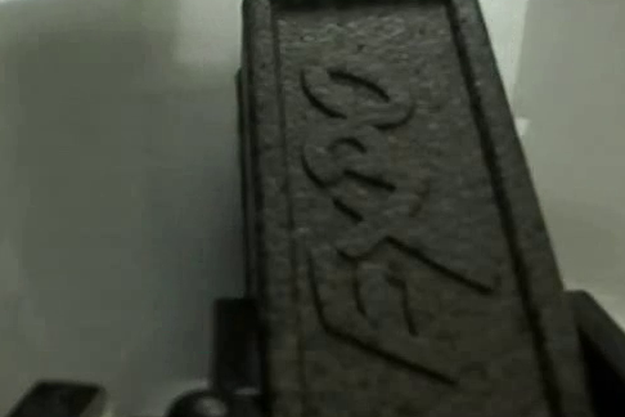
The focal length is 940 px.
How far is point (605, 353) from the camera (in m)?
0.142
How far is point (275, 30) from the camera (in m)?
0.183
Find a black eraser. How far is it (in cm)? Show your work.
Pixel: (378, 144)
Endpoints: (254, 297), (544, 227)
Size in the image = √((544 - 254)² + (297 - 227)²) = 298 px
True size ≈ 4.9 cm
Depth = focal length × true size / size in the image = 940 × 4.9 / 298 = 15.5 cm
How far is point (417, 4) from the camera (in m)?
0.186
